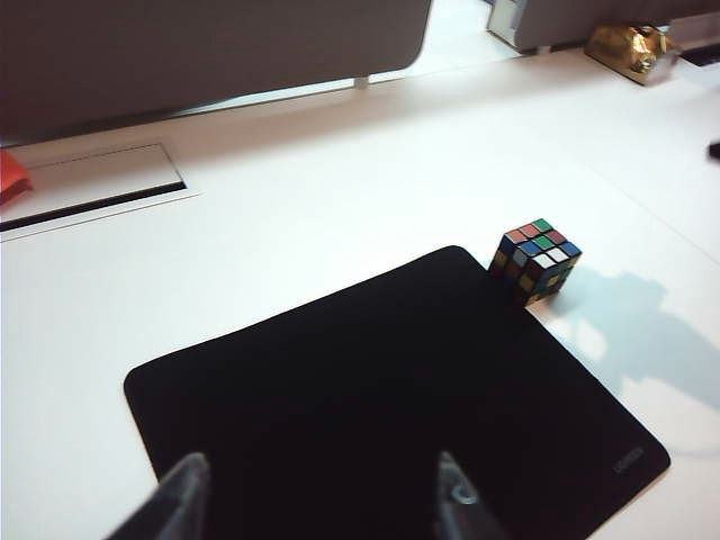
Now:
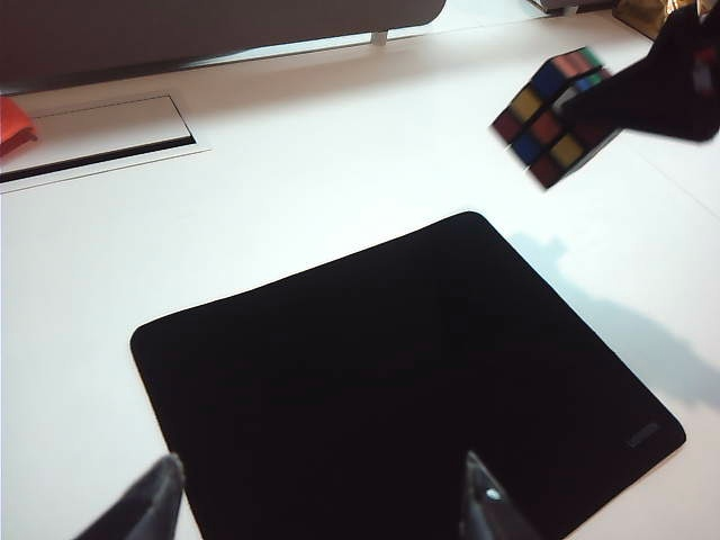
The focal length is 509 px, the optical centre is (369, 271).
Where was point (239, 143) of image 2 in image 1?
[228, 187]
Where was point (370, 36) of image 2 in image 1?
[353, 81]
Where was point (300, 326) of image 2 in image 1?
[291, 363]
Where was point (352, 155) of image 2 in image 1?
[338, 195]
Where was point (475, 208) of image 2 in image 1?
[457, 243]
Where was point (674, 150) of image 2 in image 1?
[648, 180]
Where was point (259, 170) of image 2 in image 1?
[248, 212]
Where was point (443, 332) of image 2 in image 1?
[430, 364]
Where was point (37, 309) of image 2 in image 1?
[33, 355]
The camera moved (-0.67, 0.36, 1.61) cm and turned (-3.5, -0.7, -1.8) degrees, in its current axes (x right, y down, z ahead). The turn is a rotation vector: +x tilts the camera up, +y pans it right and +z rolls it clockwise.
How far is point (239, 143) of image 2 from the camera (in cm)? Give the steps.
Match in image 1: (228, 187)
Lens distortion: small
With the camera's turn undone = (228, 187) rotated by (3.5, 0.7, 1.8) degrees = (236, 151)
Shift in y = 151 − 143 = 8 px, too small to triangulate
Depth by eye ≈ 56.5 cm
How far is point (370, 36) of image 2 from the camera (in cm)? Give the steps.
Match in image 1: (353, 81)
Lens distortion: small
With the camera's turn undone = (353, 81) rotated by (3.5, 0.7, 1.8) degrees = (366, 44)
Shift in y = 44 − 36 = 8 px, too small to triangulate
Depth by eye ≈ 75.2 cm
